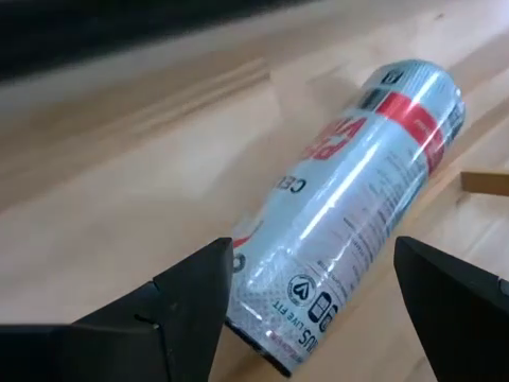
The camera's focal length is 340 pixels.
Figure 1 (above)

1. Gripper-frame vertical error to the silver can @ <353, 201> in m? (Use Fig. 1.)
You need 0.007 m up.
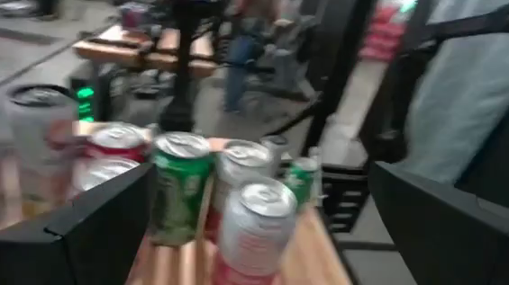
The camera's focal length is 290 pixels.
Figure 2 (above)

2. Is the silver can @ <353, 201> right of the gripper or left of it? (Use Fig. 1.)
Easy: right.
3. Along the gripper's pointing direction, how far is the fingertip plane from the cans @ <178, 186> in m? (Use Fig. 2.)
0.155 m ahead.
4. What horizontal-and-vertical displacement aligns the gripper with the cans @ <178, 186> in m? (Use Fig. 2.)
Move 0.071 m to the left and 0.100 m down.
